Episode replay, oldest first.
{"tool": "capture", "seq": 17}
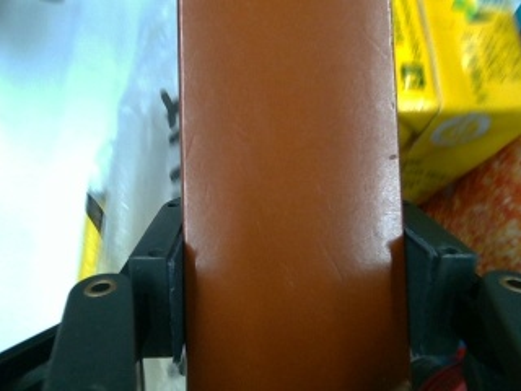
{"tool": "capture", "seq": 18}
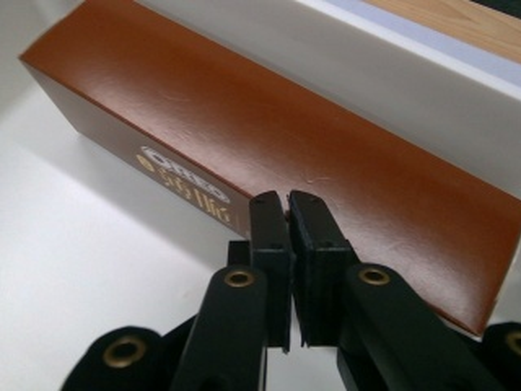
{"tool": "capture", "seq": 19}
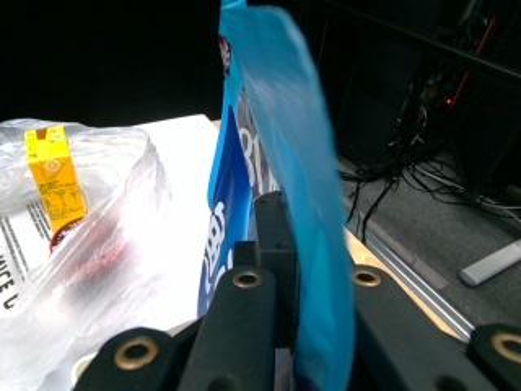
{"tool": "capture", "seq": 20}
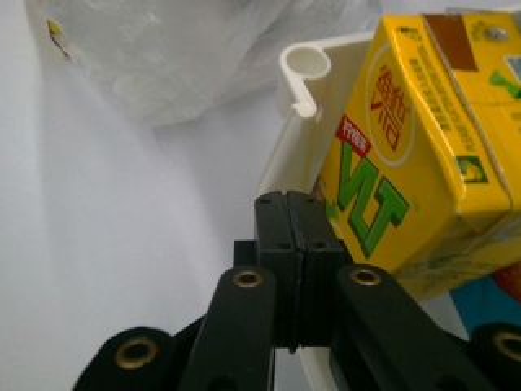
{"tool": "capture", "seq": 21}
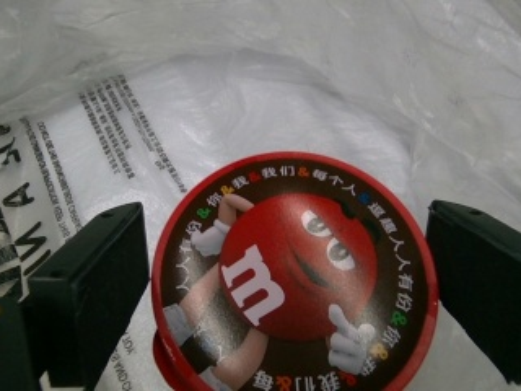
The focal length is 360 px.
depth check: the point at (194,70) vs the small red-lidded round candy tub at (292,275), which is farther The point at (194,70) is further.
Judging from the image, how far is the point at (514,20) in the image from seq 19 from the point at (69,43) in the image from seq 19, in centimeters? Straight line: 172.3cm.
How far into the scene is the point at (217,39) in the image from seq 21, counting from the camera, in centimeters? Approximately 20.3cm.
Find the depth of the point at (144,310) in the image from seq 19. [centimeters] Roughly 34.8cm from the viewpoint.
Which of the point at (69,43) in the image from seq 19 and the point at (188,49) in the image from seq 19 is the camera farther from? Probably the point at (188,49) in the image from seq 19.
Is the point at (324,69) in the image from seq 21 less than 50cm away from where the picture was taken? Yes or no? yes
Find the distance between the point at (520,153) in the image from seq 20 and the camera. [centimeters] Looks like 7.9cm.
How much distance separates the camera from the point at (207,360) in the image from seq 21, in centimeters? Roughly 7.0cm.
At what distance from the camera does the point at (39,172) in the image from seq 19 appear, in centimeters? Roughly 36.3cm.
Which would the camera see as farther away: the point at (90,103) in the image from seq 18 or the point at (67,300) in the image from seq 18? I'd go with the point at (67,300) in the image from seq 18.
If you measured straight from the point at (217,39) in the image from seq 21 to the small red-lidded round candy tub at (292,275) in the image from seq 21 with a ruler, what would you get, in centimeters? About 17.0cm.
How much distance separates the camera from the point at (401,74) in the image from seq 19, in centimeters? The camera is 143.5cm from the point at (401,74) in the image from seq 19.
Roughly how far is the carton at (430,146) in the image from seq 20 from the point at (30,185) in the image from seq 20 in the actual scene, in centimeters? It's about 19.4cm.
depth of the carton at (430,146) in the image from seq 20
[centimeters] About 8.3cm.
